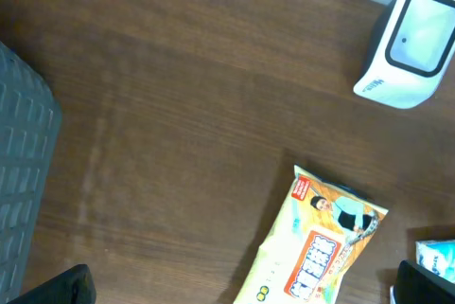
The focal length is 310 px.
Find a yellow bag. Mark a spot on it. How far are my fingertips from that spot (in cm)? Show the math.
Where the fingertips would meet: at (244, 280), depth: about 9.5 cm
Yellow bag: at (323, 231), depth: about 36.8 cm
Ahead = object depth - fingertip depth = 36.8 - 9.5 = 27.3 cm
Right of the fingertips: about 9.1 cm
Down from the fingertips: about 3.8 cm
Total distance = sqrt(ahead^2 + right^2 + down^2) = sqrt(27.3^2 + 9.1^2 + 3.8^2) = 29.0 cm
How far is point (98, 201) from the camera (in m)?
0.395
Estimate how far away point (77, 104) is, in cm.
39.8
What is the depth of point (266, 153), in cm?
41.7
